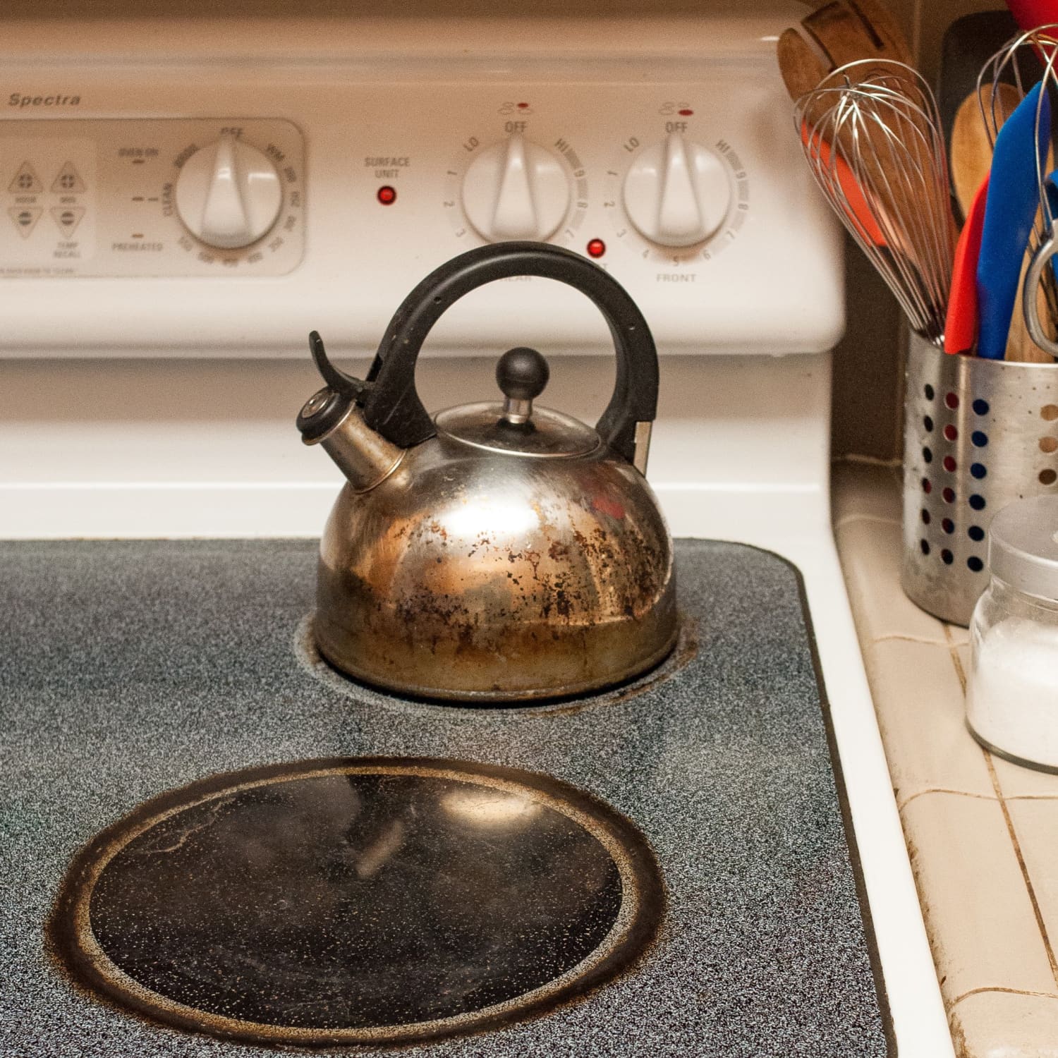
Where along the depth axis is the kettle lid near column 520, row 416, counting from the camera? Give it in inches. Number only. 39
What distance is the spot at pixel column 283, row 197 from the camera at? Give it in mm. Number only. 1102
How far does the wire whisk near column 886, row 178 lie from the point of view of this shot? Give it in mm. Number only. 1055
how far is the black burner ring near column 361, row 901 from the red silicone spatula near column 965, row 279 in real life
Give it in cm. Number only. 44
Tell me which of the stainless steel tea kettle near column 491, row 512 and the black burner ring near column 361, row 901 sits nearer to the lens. black burner ring
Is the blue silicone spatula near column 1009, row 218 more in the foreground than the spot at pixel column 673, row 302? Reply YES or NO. YES
